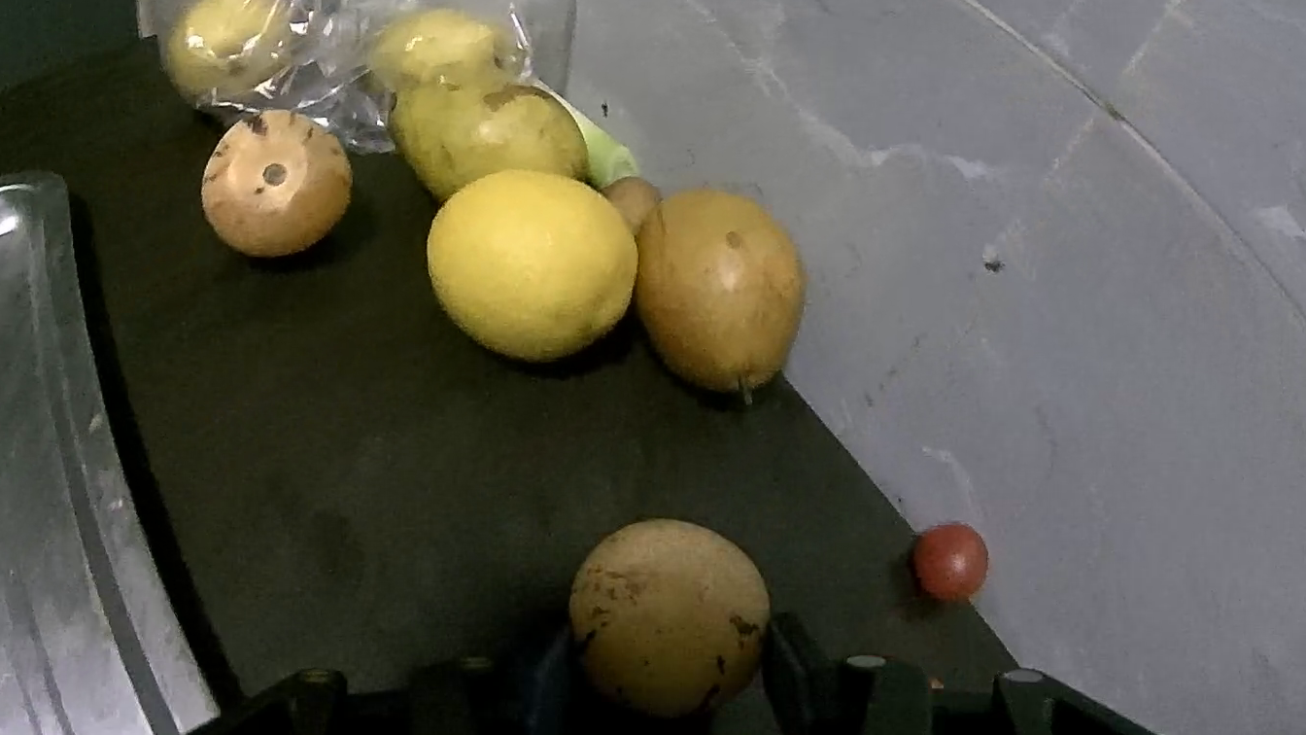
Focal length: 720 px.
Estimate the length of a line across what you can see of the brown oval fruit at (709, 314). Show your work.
Real span ≈ 5.9 cm
Edges: (691, 383), (740, 196)
Span in the image = √((740 − 691)² + (383 − 196)²) = 193 px
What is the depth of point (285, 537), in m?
0.167
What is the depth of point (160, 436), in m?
0.168
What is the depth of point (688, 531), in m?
0.157
